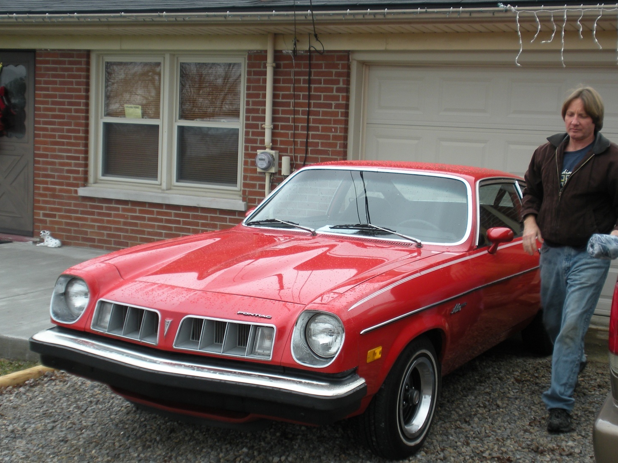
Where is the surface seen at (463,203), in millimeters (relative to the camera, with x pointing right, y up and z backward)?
(938, 168, -4163)

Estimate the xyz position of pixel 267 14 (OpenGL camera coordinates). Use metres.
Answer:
(-0.42, 2.19, -6.94)

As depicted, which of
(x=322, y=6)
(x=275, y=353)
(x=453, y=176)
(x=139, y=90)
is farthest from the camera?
(x=139, y=90)

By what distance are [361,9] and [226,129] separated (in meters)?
2.41

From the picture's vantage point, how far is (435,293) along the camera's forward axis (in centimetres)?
348

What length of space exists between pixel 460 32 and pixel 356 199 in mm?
3195

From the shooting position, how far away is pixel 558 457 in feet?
11.4

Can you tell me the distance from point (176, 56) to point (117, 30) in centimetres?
74

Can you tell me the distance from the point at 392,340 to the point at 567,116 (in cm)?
170

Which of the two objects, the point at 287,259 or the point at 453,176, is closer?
the point at 287,259

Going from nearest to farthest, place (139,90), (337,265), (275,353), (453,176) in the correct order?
(275,353) < (337,265) < (453,176) < (139,90)

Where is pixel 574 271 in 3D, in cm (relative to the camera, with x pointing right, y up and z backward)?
(147, -22, -379)

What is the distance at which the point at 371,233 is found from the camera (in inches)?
161

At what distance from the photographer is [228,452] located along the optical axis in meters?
3.44

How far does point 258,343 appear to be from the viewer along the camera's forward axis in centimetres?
294

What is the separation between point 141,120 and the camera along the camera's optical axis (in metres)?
8.66

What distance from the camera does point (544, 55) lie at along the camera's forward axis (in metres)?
6.56

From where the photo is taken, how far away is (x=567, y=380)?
375 cm

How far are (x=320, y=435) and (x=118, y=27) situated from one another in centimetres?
585

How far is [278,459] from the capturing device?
3358mm

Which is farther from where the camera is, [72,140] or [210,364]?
[72,140]

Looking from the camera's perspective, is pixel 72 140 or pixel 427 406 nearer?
pixel 427 406

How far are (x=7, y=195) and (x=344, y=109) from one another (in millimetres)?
4885
